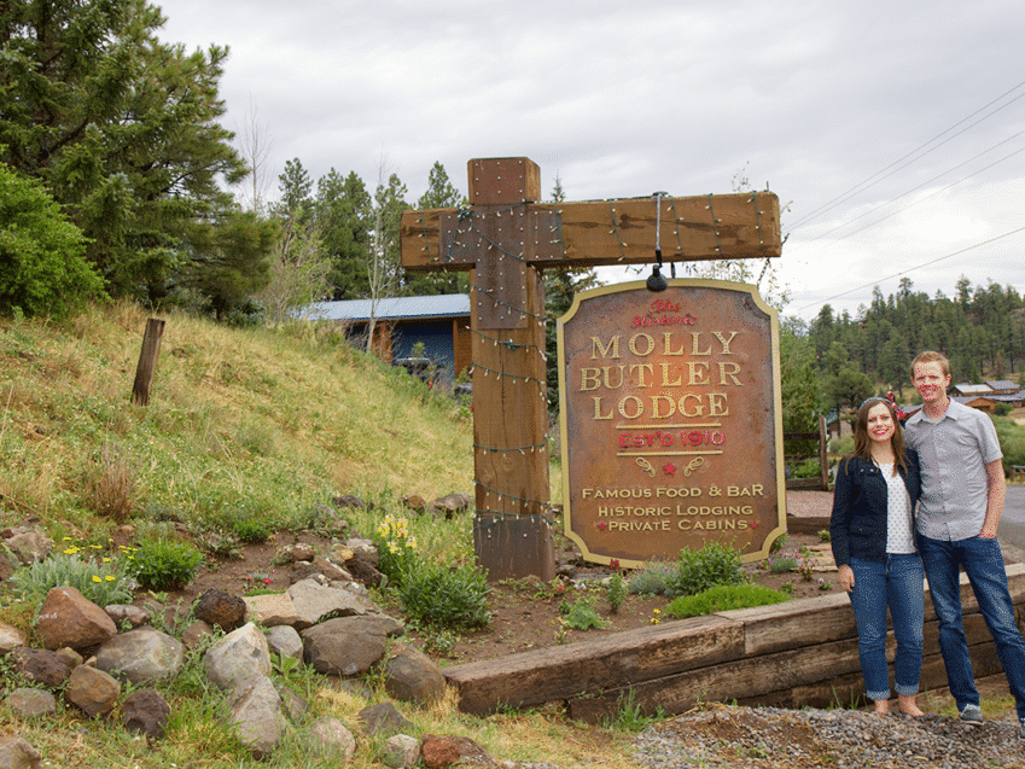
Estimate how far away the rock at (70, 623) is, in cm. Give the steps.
Opposite edges: (34, 625), (115, 625)
Actual size ≈ 34.8 cm
Size in pixels = 115 - 34 = 81 px
Focal length ≈ 870 px
Distance from the camera = focal length · actual size / size in pixels = 870 · 34.8 / 81 = 373.8 cm
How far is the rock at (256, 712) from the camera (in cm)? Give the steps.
Opposite edges: (256, 675), (256, 759)
Actual size ≈ 33.0 cm
Size in pixels = 759 - 675 = 84 px
Distance from the camera = focal length · actual size / size in pixels = 870 · 33.0 / 84 = 341.8 cm
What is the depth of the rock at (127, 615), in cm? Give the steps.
Opposite edges: (106, 613), (149, 614)
Actual size ≈ 19.7 cm
Size in pixels = √((149 - 106)² + (614 - 613)²) = 43 px
Distance from the camera = focal length · actual size / size in pixels = 870 · 19.7 / 43 = 398.6 cm
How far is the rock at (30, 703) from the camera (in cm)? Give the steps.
Opposite edges: (4, 702), (56, 702)
Actual size ≈ 19.8 cm
Size in pixels = 56 - 4 = 52 px
Distance from the camera = focal length · actual size / size in pixels = 870 · 19.8 / 52 = 331.3 cm
